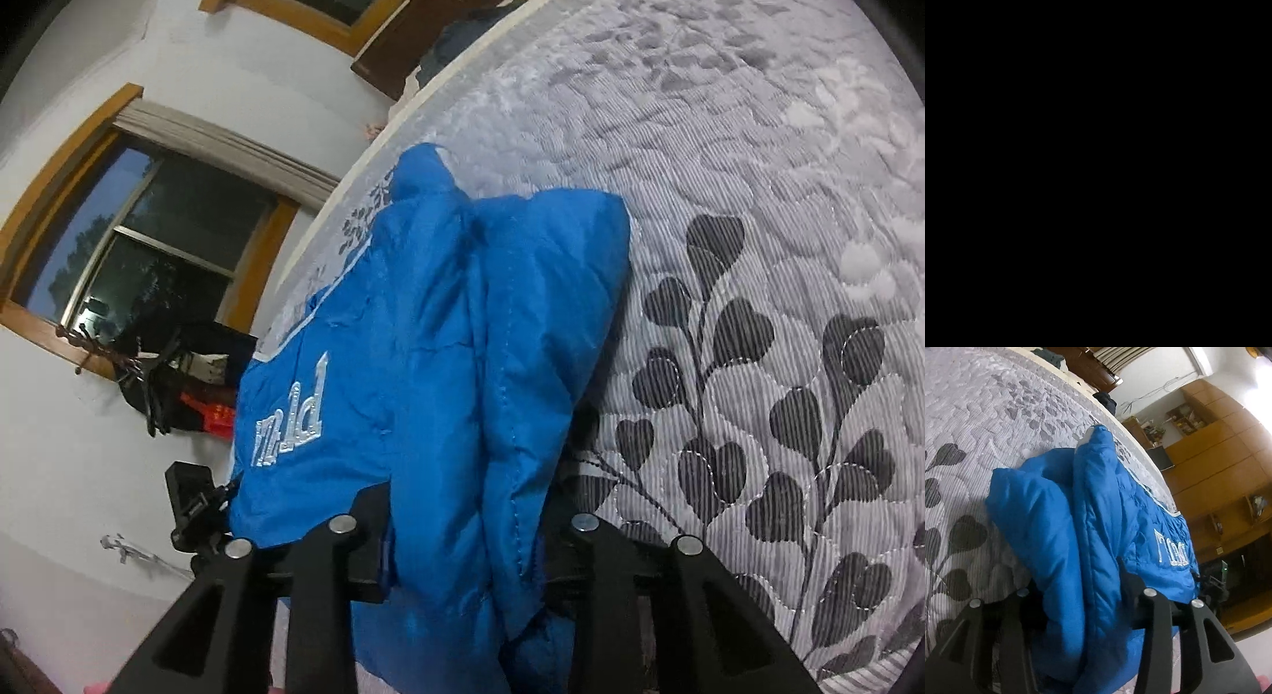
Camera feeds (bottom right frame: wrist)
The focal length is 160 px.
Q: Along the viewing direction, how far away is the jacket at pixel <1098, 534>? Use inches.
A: 3.8 inches
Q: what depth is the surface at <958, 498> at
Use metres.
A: 0.080 metres
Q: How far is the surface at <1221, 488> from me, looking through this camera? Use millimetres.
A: 1417 millimetres
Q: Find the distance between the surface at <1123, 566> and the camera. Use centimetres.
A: 10.0 centimetres
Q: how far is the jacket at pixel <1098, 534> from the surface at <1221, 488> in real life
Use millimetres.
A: 1945 millimetres
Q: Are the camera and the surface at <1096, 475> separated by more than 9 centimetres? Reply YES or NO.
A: YES
